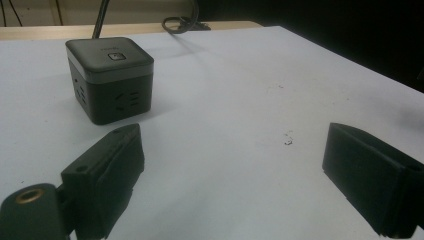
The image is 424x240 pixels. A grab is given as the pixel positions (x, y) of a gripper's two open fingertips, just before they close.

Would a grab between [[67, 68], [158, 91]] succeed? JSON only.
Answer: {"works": true}

